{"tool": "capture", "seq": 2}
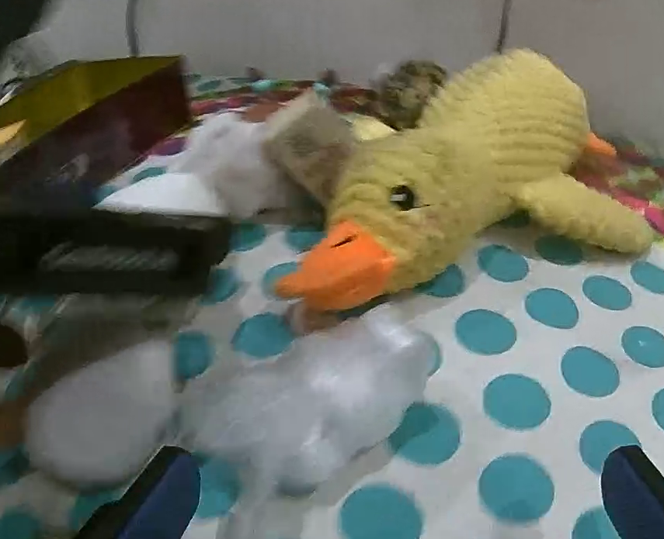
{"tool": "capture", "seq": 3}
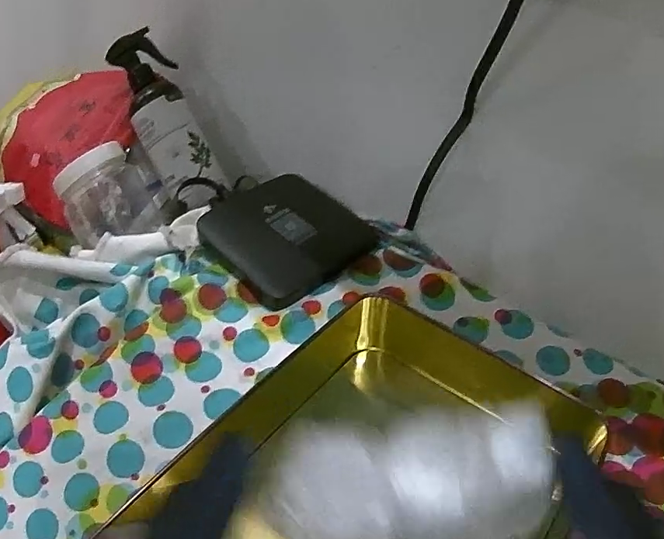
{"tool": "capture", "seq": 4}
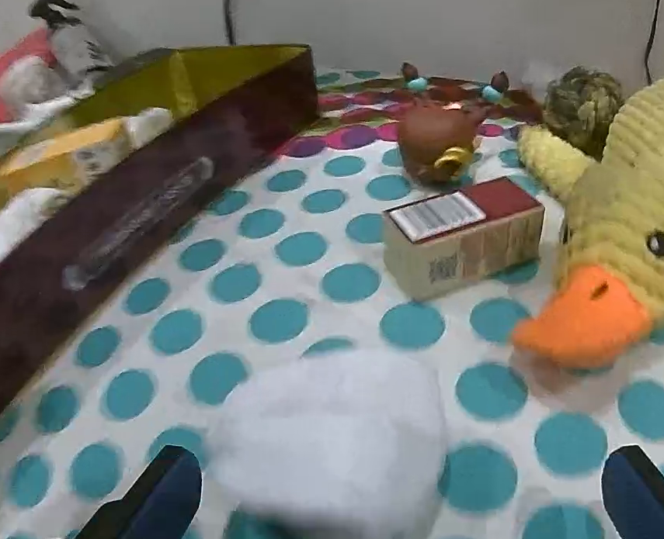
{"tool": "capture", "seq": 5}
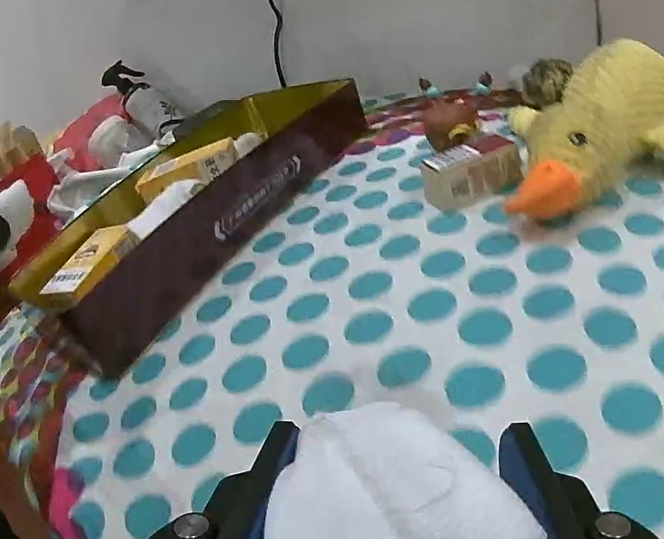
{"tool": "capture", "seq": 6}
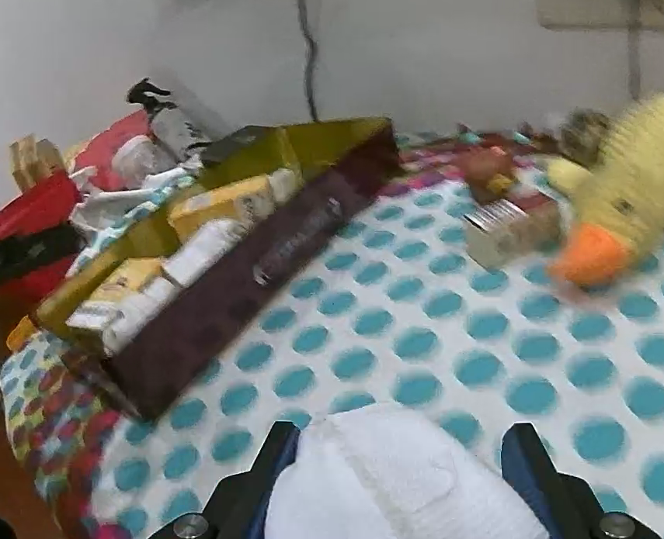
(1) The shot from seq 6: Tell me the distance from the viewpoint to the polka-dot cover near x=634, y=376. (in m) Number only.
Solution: 0.19
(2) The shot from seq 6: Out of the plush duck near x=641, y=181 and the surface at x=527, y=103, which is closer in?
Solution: plush duck near x=641, y=181
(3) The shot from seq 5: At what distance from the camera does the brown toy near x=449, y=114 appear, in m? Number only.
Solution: 0.34
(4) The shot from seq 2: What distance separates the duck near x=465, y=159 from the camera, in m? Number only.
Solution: 0.18
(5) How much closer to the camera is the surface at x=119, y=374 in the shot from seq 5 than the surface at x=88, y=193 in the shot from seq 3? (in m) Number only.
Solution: 0.08
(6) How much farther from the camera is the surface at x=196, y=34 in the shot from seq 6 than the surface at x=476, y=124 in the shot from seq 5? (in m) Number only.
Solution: 0.29
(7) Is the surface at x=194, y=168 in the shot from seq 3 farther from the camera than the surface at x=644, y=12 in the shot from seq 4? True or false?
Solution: True
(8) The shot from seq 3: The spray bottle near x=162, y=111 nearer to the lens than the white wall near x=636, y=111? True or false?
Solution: False
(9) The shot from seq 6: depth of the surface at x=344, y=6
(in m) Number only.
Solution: 0.50
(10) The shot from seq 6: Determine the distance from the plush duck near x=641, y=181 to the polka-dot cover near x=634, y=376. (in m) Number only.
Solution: 0.11
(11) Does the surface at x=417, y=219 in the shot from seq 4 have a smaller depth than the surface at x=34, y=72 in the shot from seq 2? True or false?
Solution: True
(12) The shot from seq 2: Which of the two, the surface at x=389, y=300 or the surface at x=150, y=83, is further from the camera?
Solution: surface at x=150, y=83
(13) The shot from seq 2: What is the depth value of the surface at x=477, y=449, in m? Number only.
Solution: 0.14
